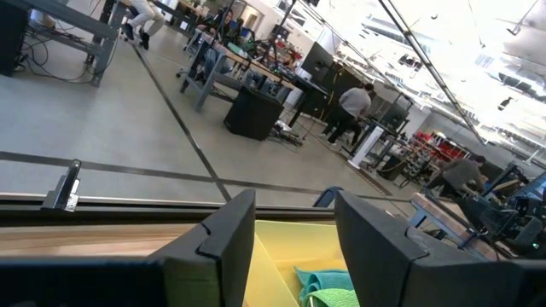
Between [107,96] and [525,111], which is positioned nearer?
[107,96]

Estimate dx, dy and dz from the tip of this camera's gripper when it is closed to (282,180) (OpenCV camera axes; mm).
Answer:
(62, 215, 2566)

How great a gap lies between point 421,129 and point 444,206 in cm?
371.1

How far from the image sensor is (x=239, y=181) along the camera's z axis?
2.224 meters

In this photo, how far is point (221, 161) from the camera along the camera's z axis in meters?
2.359

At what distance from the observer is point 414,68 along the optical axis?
15.167 ft

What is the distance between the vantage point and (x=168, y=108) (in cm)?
272.9

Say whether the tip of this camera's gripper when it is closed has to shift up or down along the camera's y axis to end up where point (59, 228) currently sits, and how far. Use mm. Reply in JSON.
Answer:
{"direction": "down", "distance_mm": 48}

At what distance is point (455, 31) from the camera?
410.0 centimetres

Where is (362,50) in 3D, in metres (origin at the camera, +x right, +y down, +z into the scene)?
(1.512, -1.837, 4.788)

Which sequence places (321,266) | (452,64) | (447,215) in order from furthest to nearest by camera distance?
(452,64), (447,215), (321,266)

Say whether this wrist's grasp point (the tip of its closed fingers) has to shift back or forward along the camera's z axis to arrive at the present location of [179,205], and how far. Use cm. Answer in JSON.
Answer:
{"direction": "forward", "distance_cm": 23.6}

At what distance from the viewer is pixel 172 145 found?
2.160 metres

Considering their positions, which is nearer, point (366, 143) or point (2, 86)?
point (2, 86)

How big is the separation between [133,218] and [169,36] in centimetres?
448.0

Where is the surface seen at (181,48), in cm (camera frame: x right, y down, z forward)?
(-138.7, -159.4, 405.5)

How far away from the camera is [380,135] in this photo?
4046 mm

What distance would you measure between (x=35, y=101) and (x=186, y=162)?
0.991m

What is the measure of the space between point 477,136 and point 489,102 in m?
0.546

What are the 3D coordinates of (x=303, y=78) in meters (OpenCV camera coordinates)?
(0.363, -1.003, 3.583)

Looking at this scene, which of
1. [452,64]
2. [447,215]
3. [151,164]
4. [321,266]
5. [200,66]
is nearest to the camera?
[321,266]

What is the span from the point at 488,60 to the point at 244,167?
4.070 metres

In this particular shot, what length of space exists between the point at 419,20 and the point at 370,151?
2.149 meters

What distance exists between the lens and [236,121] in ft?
10.034

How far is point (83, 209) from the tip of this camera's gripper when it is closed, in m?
0.252

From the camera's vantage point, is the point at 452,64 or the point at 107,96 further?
the point at 452,64

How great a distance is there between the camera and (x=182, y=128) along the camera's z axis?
2.525 m
